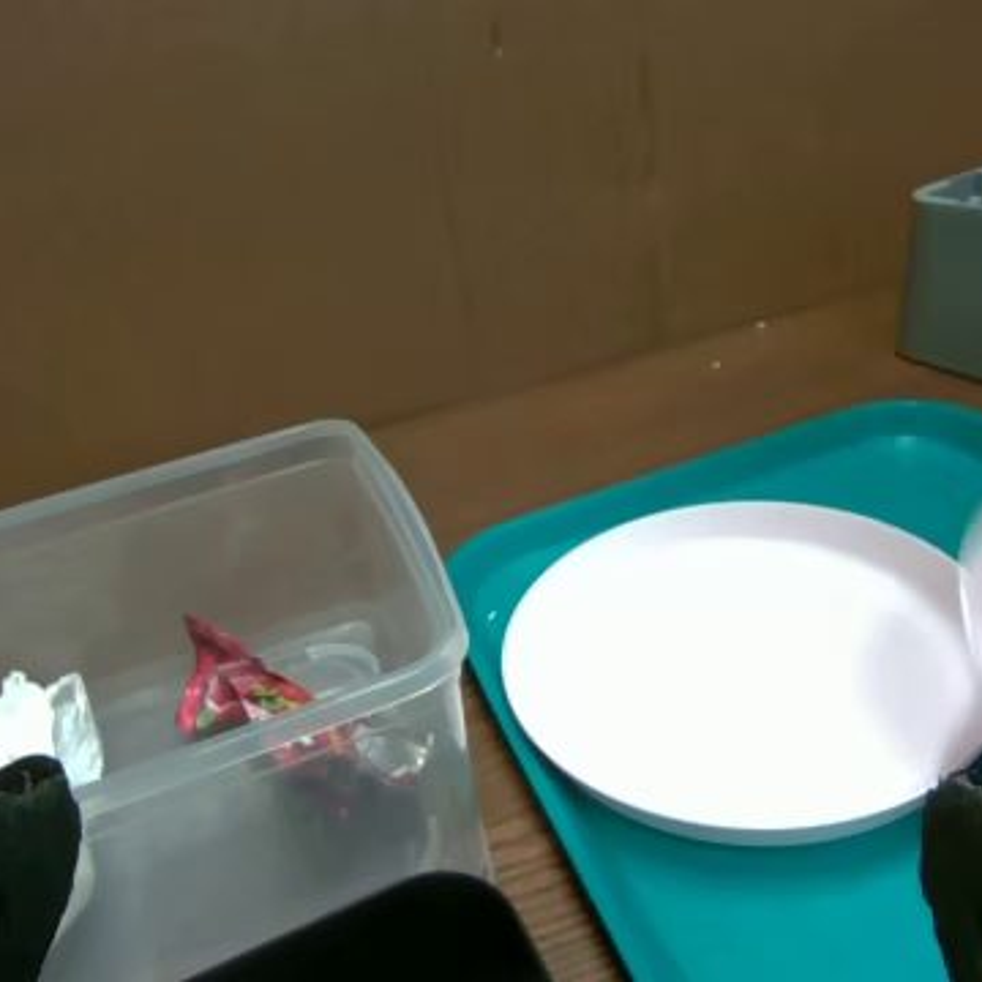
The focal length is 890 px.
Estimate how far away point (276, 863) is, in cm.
23.0
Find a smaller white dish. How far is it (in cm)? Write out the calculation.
Position in the image: (740, 686)
Edge pixels: (527, 730), (961, 622)
Apparent size = sqrt((961 - 527)**2 + (730 - 622)**2) = 447 px
Actual size ~ 17.0 cm
Depth = focal length * actual size / apparent size = 890 * 17.0 / 447 = 33.8 cm
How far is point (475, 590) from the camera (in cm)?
42.2
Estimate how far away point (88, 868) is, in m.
0.209
